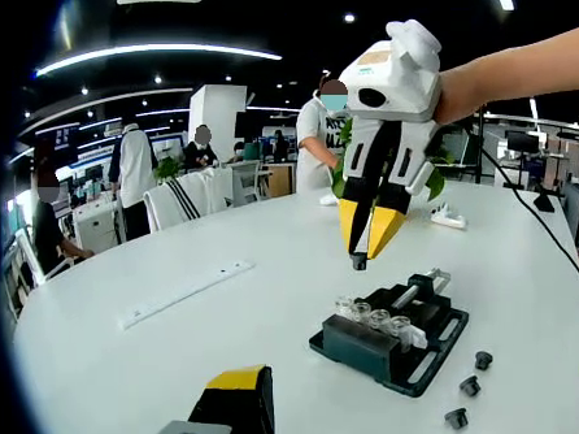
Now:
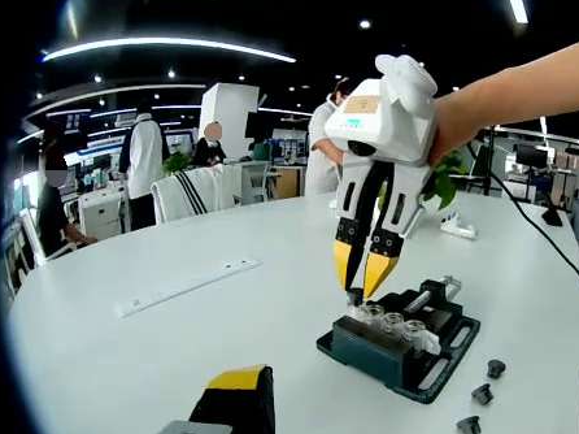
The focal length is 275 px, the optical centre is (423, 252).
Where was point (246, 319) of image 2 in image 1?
[241, 322]
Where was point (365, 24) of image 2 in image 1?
[349, 17]
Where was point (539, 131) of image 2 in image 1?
[530, 117]
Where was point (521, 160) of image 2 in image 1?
[512, 146]
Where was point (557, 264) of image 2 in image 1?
[549, 251]
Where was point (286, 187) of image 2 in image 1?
[278, 185]
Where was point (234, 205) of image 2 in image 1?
[226, 208]
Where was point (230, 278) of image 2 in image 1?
[225, 282]
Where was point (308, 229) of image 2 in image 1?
[301, 226]
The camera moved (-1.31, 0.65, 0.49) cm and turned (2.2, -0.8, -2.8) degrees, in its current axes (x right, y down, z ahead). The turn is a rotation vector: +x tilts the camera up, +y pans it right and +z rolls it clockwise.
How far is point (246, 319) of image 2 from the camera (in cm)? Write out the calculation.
Same point in image 1: (241, 322)
Lens distortion: too large to triangulate
Depth by eye ≈ 28.3 cm
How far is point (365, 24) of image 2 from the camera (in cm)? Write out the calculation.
Same point in image 1: (349, 17)
Lens distortion: too large to triangulate
Depth by eye ≈ 254.3 cm
